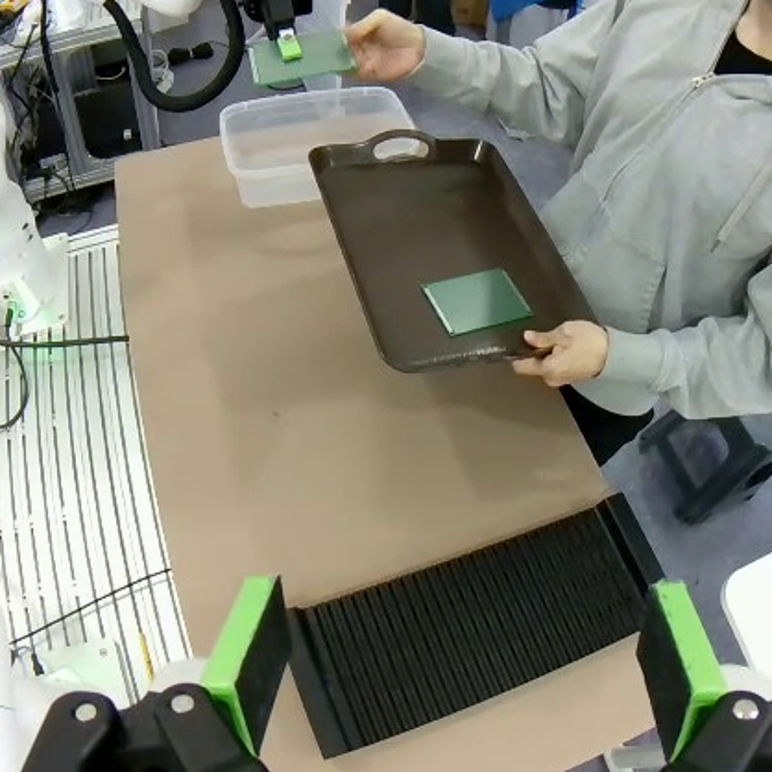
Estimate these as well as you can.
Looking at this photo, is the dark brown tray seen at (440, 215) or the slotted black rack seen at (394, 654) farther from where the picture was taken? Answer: dark brown tray
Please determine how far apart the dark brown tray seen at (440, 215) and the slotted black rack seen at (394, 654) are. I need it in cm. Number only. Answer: 56.8
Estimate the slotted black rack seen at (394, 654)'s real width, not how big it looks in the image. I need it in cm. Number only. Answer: 17.6
